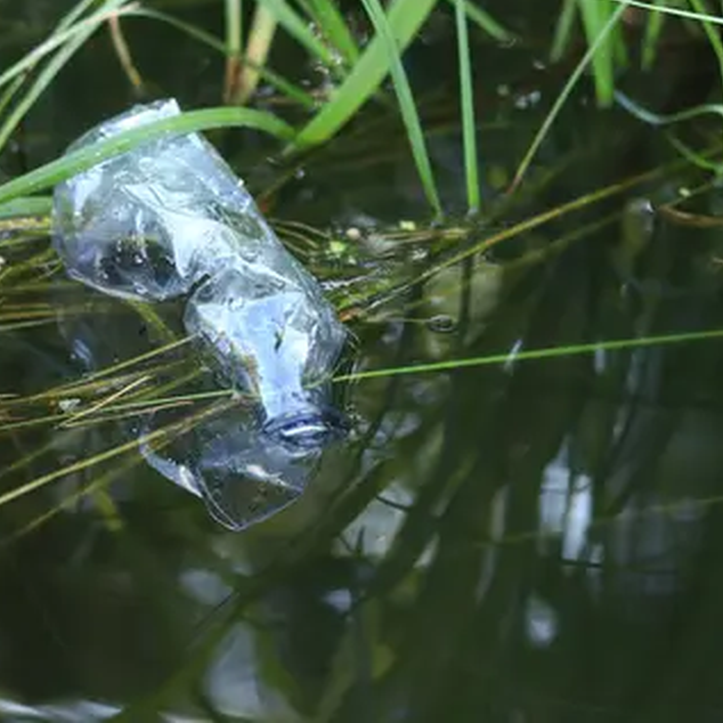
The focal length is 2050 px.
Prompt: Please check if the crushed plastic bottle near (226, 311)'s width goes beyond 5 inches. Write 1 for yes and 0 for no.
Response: 0

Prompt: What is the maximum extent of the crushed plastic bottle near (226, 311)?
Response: 7.9 inches

